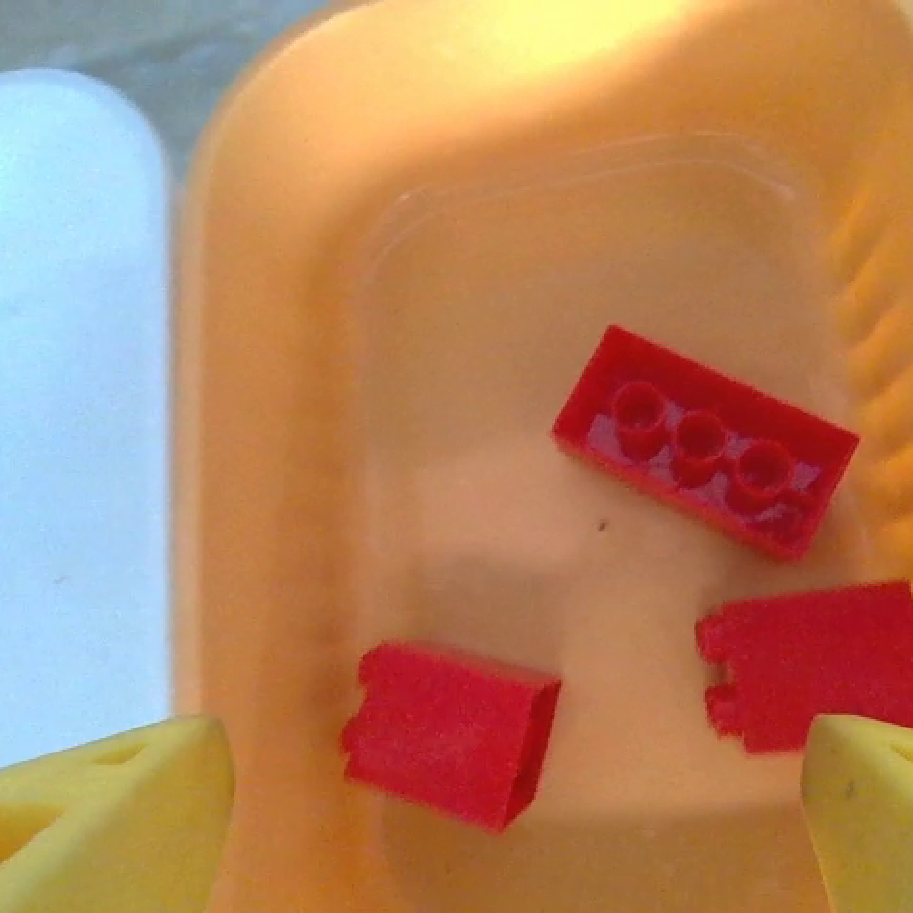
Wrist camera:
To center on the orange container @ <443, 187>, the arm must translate left.
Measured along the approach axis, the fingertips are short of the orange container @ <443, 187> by 0.169 meters.
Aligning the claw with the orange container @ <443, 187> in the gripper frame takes 0.021 meters left and 0.050 meters up.
